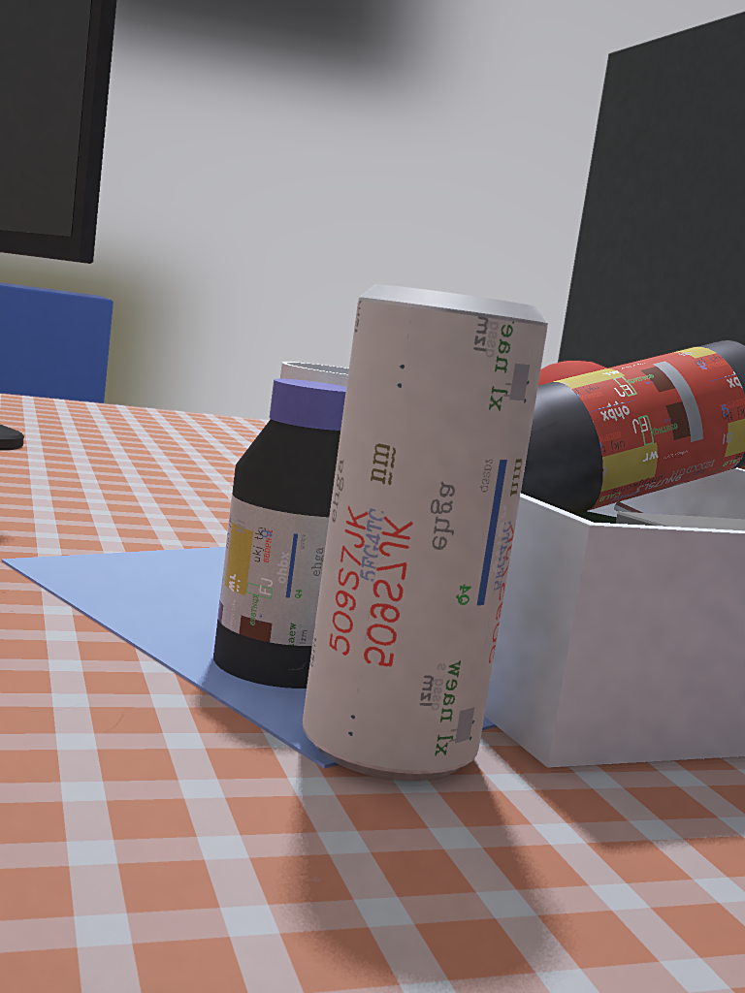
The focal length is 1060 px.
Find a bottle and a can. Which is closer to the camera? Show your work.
Bottle: pixel (637, 428), depth ≈ 43.4 cm
Can: pixel (421, 528), depth ≈ 28.0 cm
Comparison: 28.0 < 43.4
Closer: can
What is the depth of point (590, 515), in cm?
51.8
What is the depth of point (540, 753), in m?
0.323
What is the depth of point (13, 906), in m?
0.216
